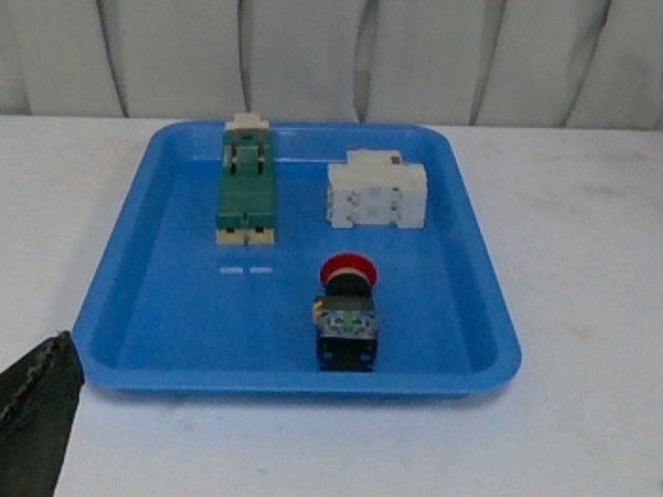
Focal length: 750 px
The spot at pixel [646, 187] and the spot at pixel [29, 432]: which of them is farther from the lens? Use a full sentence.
Of the spot at pixel [646, 187] and the spot at pixel [29, 432], the more distant from the viewpoint is the spot at pixel [646, 187].
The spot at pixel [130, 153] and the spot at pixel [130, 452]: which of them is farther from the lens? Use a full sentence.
Of the spot at pixel [130, 153] and the spot at pixel [130, 452], the more distant from the viewpoint is the spot at pixel [130, 153].
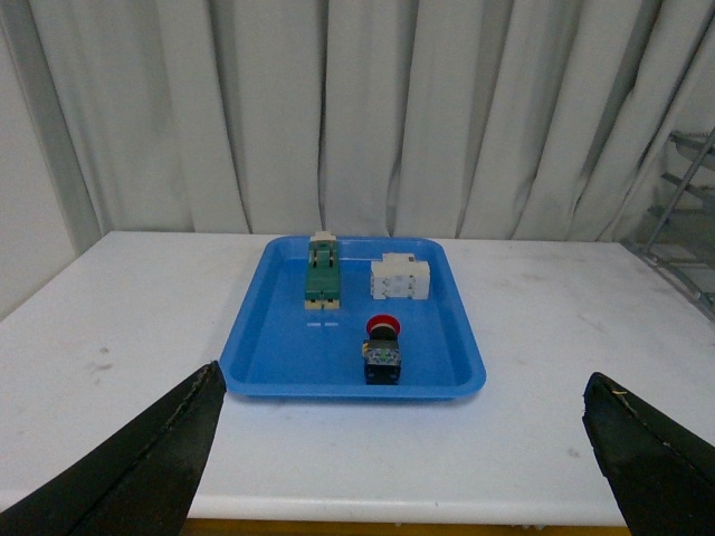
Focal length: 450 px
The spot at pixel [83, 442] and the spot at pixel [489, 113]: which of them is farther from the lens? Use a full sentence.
Of the spot at pixel [83, 442] and the spot at pixel [489, 113], the more distant from the viewpoint is the spot at pixel [489, 113].
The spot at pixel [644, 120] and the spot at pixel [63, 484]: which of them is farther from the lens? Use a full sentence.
Of the spot at pixel [644, 120] and the spot at pixel [63, 484], the more distant from the viewpoint is the spot at pixel [644, 120].
